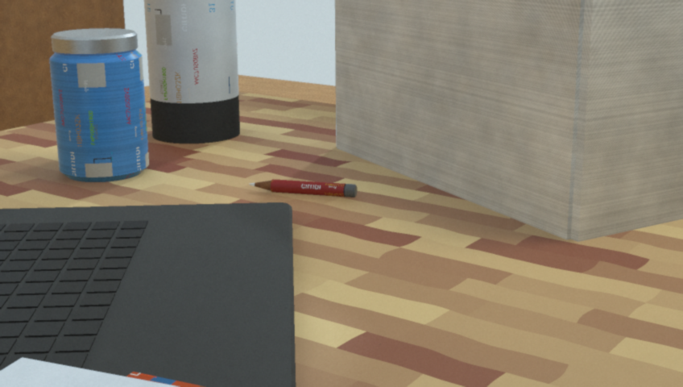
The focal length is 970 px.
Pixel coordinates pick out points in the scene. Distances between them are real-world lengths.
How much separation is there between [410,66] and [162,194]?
22.4cm

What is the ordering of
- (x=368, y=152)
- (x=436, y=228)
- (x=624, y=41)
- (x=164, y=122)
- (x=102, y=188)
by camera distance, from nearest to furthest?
1. (x=624, y=41)
2. (x=436, y=228)
3. (x=102, y=188)
4. (x=368, y=152)
5. (x=164, y=122)

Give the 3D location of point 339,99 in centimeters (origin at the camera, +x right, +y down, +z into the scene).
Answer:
(-0.2, -8.7, 90.0)

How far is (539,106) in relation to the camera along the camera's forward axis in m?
0.659

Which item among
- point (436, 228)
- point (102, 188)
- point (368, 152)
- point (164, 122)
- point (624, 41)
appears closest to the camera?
point (624, 41)

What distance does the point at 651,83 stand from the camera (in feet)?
2.129

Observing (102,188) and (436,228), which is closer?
(436,228)

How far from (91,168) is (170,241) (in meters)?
0.208

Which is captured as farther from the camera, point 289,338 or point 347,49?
point 347,49

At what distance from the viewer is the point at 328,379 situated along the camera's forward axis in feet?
1.505

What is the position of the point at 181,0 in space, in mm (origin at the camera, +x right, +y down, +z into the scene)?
(-149, -179, 904)

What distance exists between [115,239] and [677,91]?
15.30 inches

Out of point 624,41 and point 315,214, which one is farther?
point 315,214

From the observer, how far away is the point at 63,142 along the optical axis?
0.801 meters

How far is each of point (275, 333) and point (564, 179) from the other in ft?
0.848

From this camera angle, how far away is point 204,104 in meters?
0.934

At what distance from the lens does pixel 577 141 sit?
0.636 m

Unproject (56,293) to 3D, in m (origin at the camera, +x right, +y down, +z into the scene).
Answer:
(-0.156, 0.055, 0.533)

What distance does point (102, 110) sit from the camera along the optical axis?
0.785 m

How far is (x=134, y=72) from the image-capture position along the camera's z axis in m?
0.798

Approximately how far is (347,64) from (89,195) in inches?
10.26

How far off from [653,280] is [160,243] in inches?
11.95

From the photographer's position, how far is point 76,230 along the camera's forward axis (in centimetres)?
64.2
